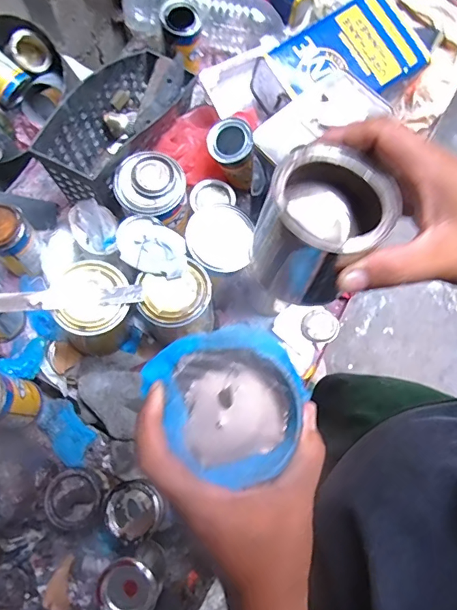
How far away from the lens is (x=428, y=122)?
807 mm

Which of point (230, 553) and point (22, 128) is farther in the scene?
point (22, 128)

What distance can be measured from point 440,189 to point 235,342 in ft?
0.465

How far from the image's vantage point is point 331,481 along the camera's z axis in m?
0.408

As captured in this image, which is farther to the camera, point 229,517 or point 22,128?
point 22,128

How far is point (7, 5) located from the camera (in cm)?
100.9

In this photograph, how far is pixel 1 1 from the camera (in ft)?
3.253

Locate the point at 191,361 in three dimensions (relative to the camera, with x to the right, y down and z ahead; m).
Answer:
(-0.022, 0.033, 0.258)

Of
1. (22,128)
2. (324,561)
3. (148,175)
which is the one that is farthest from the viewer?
(22,128)

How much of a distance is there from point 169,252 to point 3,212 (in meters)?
0.241

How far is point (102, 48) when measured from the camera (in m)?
1.401

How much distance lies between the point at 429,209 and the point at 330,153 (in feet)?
0.215

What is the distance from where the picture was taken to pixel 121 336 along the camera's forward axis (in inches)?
26.95

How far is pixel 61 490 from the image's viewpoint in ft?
1.862

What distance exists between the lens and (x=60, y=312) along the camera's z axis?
1.906ft

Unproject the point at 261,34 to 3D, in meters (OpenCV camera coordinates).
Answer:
(0.064, -0.527, 0.863)

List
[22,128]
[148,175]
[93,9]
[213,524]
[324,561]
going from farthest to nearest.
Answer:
[93,9] → [22,128] → [148,175] → [324,561] → [213,524]

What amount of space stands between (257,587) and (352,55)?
74.9 cm

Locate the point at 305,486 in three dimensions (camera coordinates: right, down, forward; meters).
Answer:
(0.045, 0.105, 0.257)

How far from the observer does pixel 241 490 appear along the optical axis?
0.249m

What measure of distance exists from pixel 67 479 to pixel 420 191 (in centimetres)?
53.8

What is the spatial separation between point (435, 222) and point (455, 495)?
17.1cm

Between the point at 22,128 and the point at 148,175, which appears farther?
the point at 22,128
